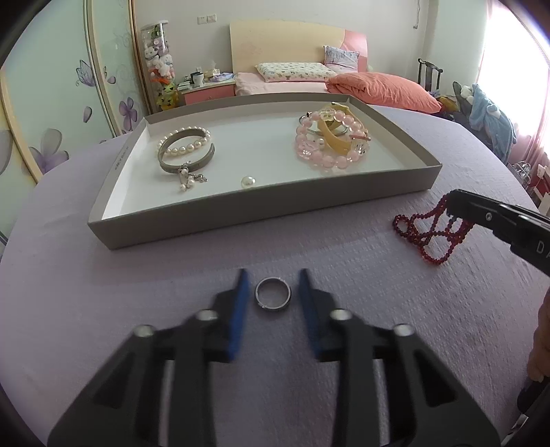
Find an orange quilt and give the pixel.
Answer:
(382, 89)

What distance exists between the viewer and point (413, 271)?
13.0cm

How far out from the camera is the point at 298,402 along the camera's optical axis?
82 mm

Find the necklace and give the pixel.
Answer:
(430, 229)

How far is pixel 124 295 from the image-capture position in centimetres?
11.7

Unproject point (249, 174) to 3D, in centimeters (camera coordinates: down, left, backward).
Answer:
(-4.6, 2.3, -19.3)

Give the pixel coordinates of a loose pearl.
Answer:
[248, 181]

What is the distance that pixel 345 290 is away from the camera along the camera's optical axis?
12.5cm

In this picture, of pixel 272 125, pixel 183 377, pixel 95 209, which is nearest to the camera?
pixel 183 377

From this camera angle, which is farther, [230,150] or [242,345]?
[230,150]

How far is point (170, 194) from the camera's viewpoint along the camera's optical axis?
177 millimetres

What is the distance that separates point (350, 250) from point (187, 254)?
116 millimetres

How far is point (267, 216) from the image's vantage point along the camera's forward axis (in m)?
0.15

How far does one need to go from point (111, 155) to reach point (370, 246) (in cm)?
35.5

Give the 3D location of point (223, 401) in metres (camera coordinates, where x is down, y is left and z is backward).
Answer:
(0.096, 0.027, -0.081)

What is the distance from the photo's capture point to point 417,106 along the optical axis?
97.7 centimetres

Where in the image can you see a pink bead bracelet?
(327, 148)

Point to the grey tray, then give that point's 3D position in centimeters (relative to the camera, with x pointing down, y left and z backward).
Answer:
(241, 215), at (-0.6, 2.3, -14.7)

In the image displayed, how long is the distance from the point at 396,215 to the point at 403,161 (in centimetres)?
9.7

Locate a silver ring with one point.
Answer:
(272, 294)

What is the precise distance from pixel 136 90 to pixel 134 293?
6.650ft

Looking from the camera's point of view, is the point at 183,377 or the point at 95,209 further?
the point at 95,209

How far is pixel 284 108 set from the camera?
284mm
